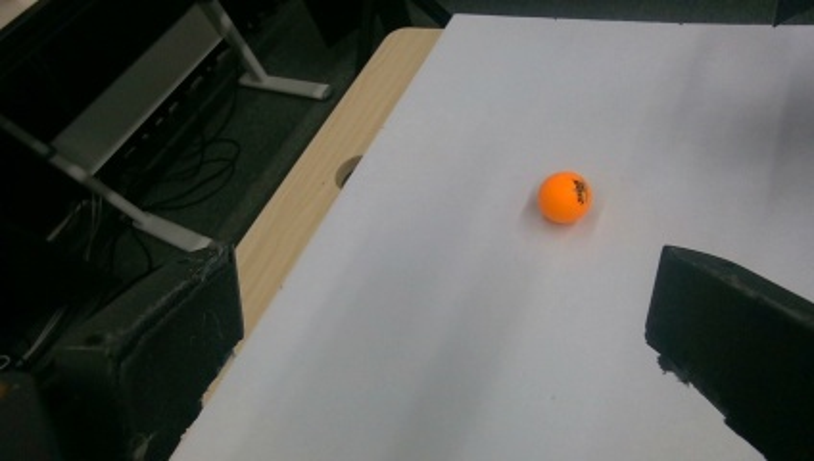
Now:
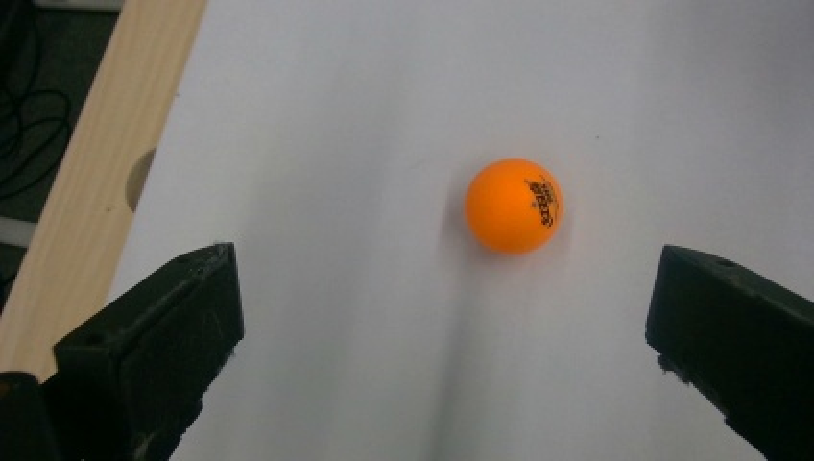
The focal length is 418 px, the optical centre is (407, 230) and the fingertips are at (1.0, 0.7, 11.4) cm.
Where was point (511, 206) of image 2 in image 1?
[562, 190]
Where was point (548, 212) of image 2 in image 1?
[581, 195]
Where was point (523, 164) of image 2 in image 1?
[571, 173]
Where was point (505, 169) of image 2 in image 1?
[561, 175]
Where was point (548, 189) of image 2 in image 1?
[583, 184]
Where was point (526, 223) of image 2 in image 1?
[569, 201]
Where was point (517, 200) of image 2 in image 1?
[565, 188]
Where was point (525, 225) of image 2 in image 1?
[568, 202]
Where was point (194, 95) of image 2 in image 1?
[391, 129]
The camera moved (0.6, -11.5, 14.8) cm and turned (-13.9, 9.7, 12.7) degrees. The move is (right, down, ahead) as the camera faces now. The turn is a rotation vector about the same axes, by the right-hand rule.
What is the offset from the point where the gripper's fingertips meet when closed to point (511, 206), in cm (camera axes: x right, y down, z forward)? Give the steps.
Match in image 1: (562, 190)
Lens distortion: small
With the camera's turn undone = (562, 190) rotated by (13.9, -9.7, -12.7) degrees = (469, 61)
Parallax in y = 61 − 206 = -145 px
Pixels from centre = 61 − 230 = -169 px
Depth = (focal length × move down − pixels from centre × move ahead) / parallax = (418 × (-11.5) − (-169) × 14.8) / (-145) = (-4807 − (-2501.2)) / (-145) = -2305.8 / (-145) = 15.9 cm
Right of the camera = (x − centre x) × depth / focal length = (511 − 407) × 15.9 / 418 = 4.0 cm
Down from the camera = (y − centre y) × depth / focal length = (206 − 230) × 15.9 / 418 = -0.9 cm
From the fingertips = (right, down, depth) − fingertips = (4.0, -0.9, 15.9) − (1.0, 0.7, 11.4) = (3.0, -1.6, 4.5) cm
If I closed now, would that point be between the fingertips? no
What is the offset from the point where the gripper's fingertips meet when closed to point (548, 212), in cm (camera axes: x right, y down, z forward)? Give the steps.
Match in image 1: (581, 195)
Lens distortion: small
With the camera's turn undone = (581, 195) rotated by (13.9, -9.7, -12.7) degrees = (488, 63)
Parallax in y = 63 − 212 = -149 px
Pixels from centre = 63 − 230 = -167 px
Depth = (focal length × move down − pixels from centre × move ahead) / parallax = (418 × (-11.5) − (-167) × 14.8) / (-149) = (-4807 − (-2471.6)) / (-149) = -2335.4 / (-149) = 15.7 cm
Right of the camera = (x − centre x) × depth / focal length = (548 − 407) × 15.7 / 418 = 5.3 cm
Down from the camera = (y − centre y) × depth / focal length = (212 − 230) × 15.7 / 418 = -0.7 cm
From the fingertips = (right, down, depth) − fingertips = (5.3, -0.7, 15.7) − (1.0, 0.7, 11.4) = (4.3, -1.4, 4.3) cm
If I closed now, would that point be between the fingertips? no
